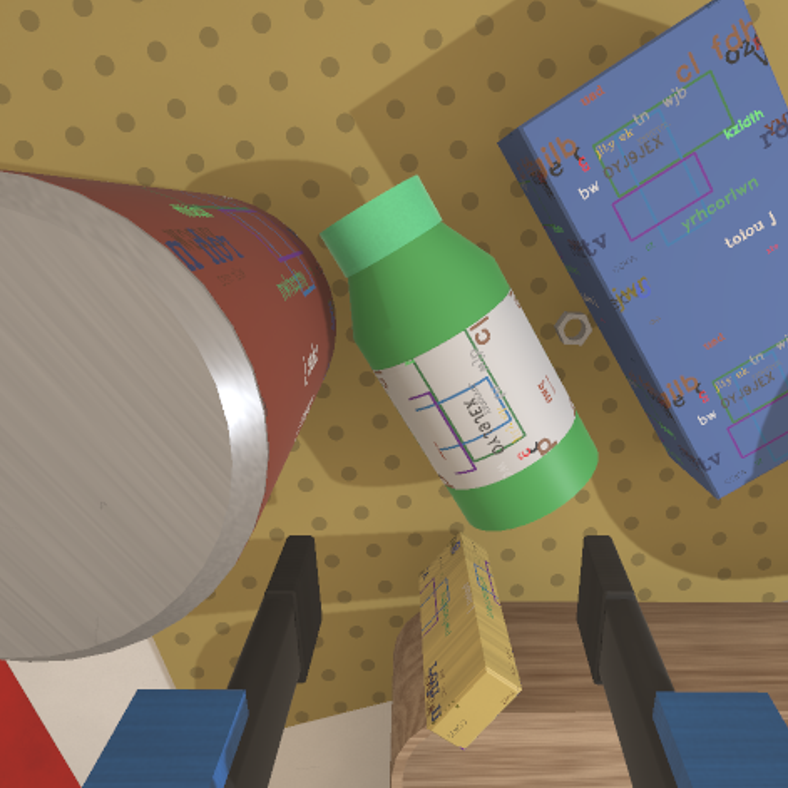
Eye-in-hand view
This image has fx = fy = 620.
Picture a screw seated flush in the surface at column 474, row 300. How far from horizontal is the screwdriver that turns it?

59°

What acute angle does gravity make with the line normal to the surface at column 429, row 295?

27°

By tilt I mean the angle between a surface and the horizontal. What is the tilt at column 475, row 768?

0°

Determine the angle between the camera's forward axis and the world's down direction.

16°

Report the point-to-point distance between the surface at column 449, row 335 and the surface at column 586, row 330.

6cm

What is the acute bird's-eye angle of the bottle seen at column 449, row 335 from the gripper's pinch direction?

61°

